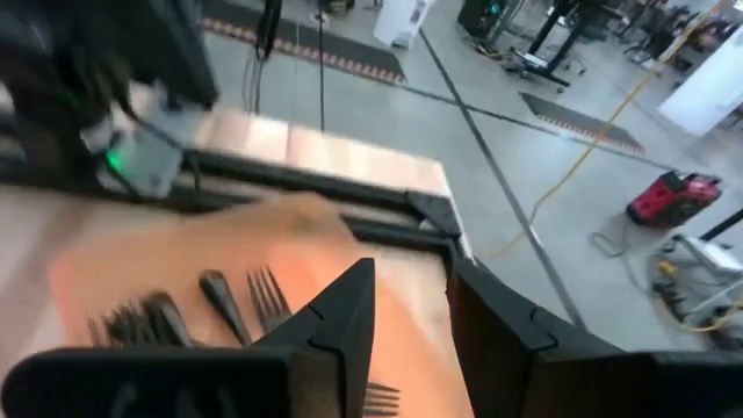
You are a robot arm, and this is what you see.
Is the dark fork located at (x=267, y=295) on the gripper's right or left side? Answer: left
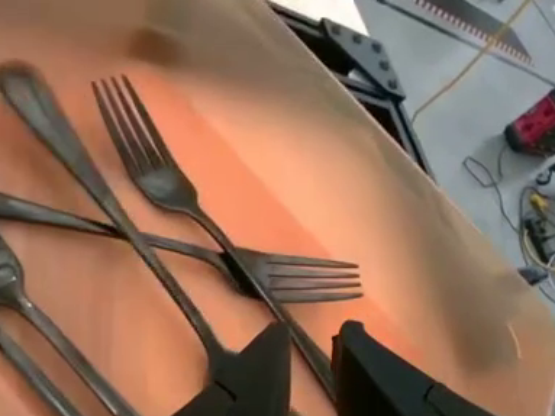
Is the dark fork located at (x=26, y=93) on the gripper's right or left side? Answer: left
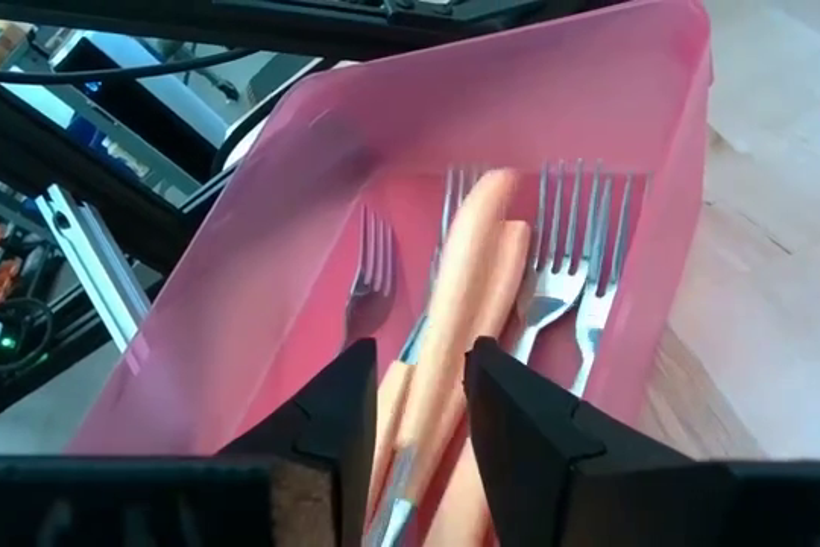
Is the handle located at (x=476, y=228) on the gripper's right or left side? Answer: right
